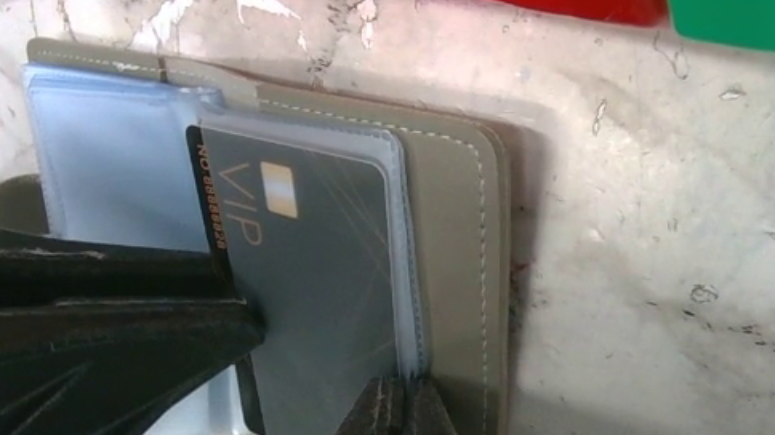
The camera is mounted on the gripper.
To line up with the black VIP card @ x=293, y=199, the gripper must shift left.
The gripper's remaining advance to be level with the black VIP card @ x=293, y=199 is 29 millimeters.
